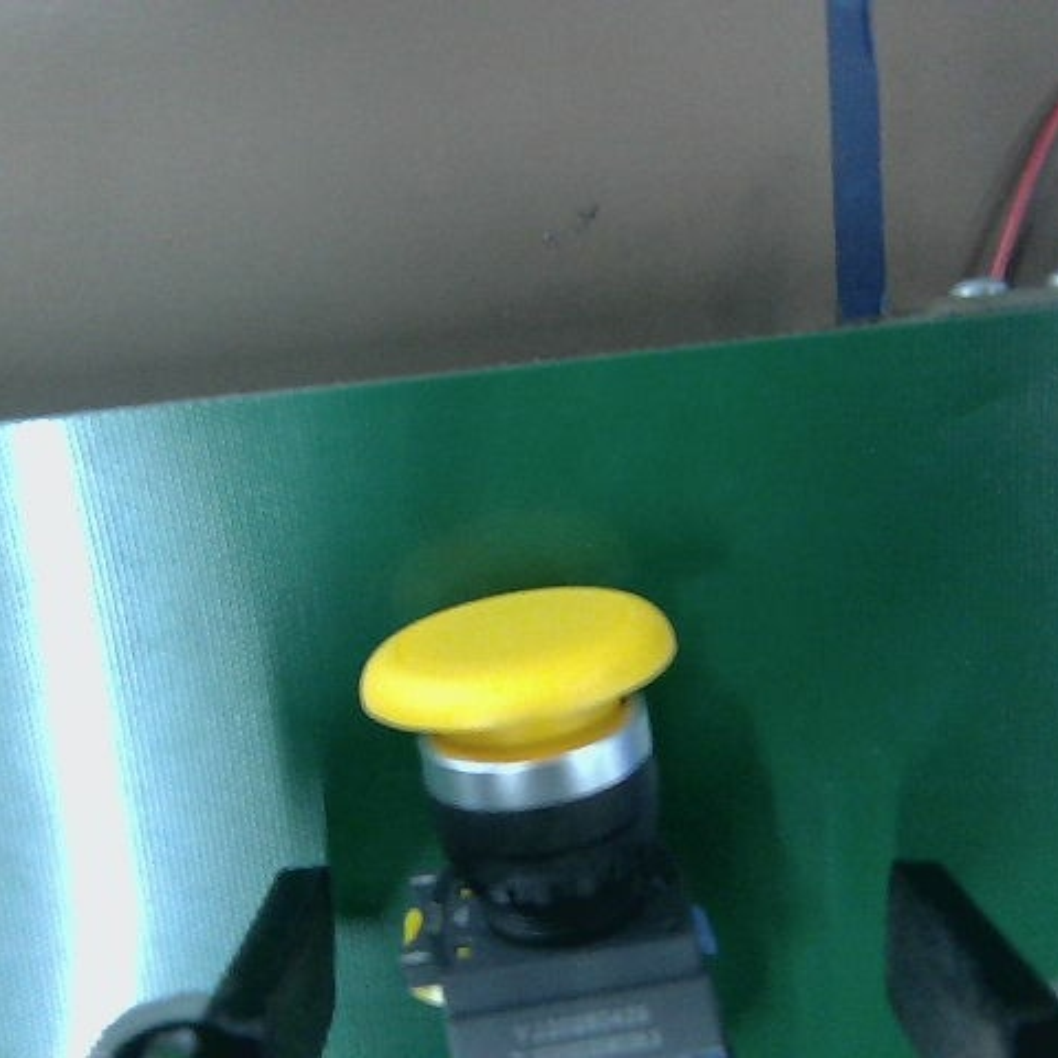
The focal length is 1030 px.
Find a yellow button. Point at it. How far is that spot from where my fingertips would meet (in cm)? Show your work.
Where the fingertips would meet: pixel (604, 898), depth ≈ 16.0 cm
Yellow button: pixel (521, 671), depth ≈ 13.0 cm
Forward = object depth − fingertip depth = 13.0 − 16.0 = -3.0 cm
Right of the fingertips ≈ -1.3 cm
Down from the fingertips ≈ -4.0 cm
Total distance = √(forward² + right² + down²) = √((-3.0)² + (-1.3)² + (-4.0)²) = 5.2 cm
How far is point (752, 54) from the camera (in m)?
0.21
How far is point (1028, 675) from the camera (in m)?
0.15
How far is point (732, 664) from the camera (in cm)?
15.4
